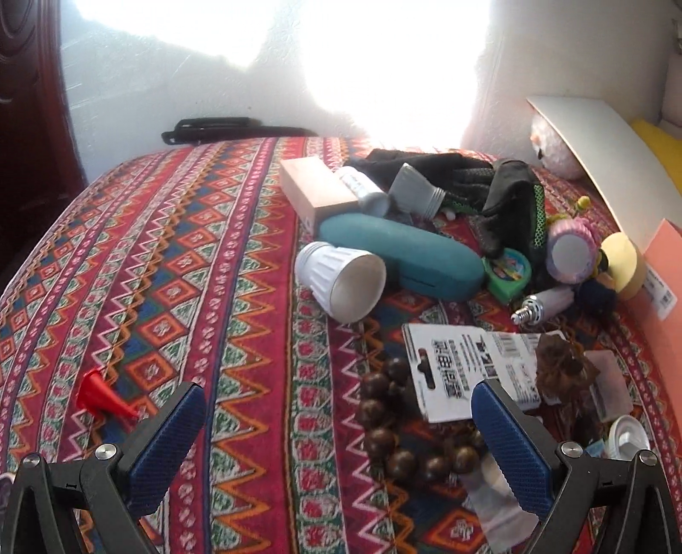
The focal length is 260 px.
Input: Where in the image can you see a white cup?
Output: 341,281
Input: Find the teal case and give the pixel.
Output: 401,256
